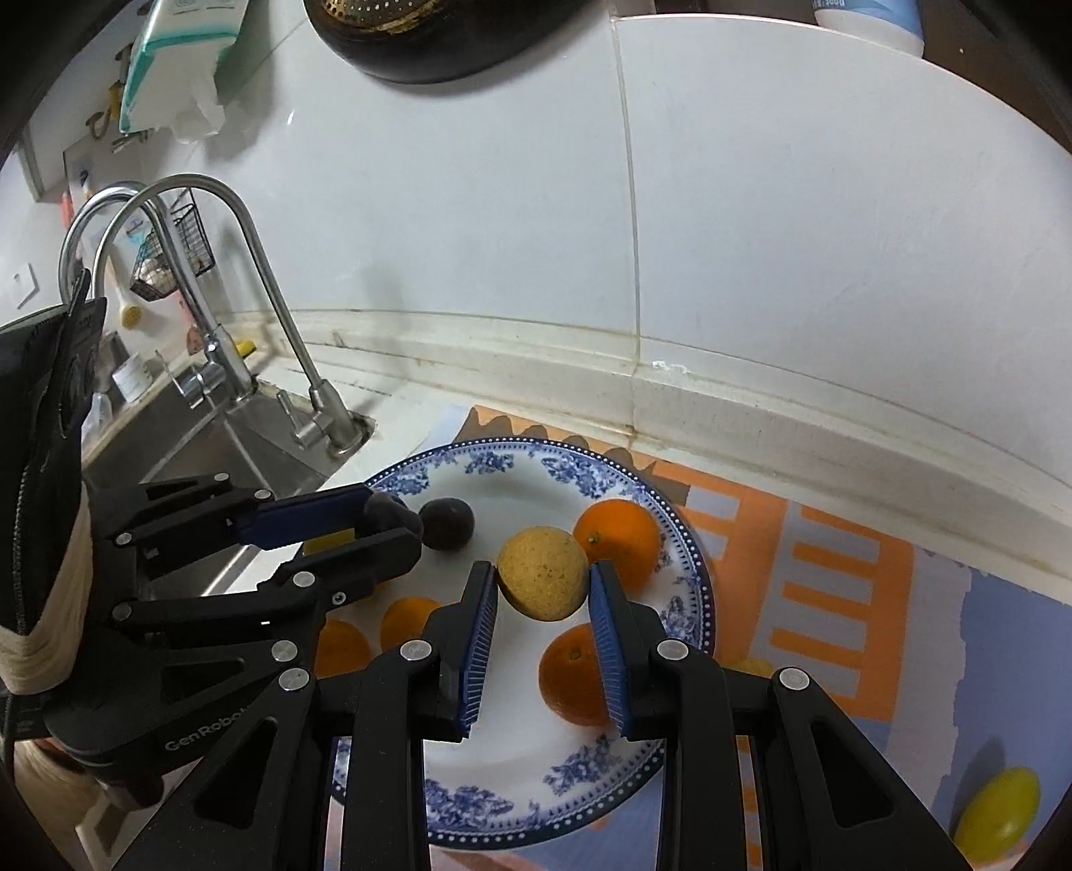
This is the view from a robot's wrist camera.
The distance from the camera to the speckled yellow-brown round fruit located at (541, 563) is 4.4in.
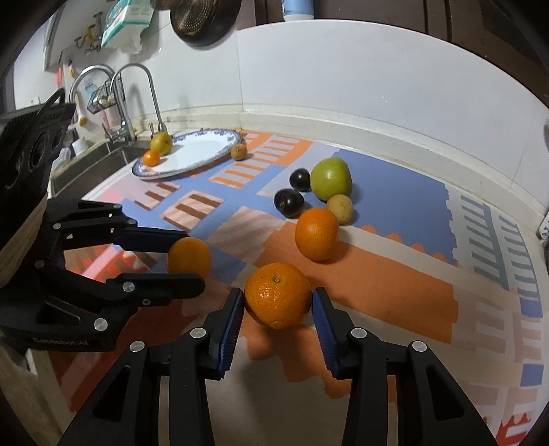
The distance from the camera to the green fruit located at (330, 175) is 7.9in.
